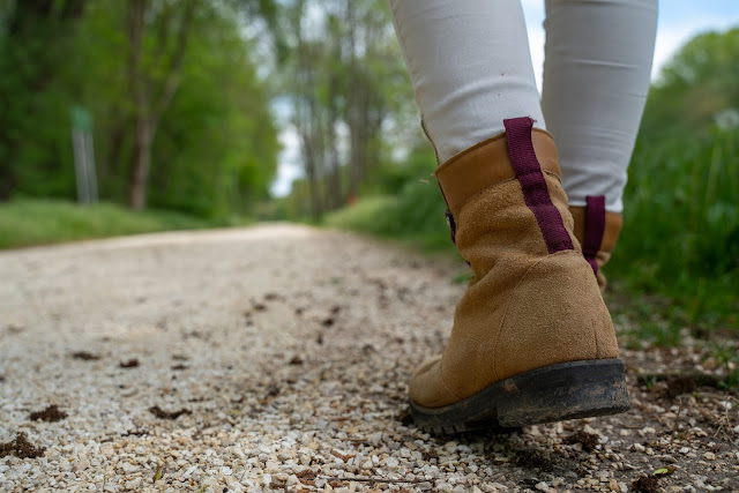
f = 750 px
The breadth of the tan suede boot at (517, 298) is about 9.0 centimeters.
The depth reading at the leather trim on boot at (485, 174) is 48.3 centimeters.
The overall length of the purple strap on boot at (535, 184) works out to 8.9 centimeters.
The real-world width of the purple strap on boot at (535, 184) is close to 1.6 centimeters.
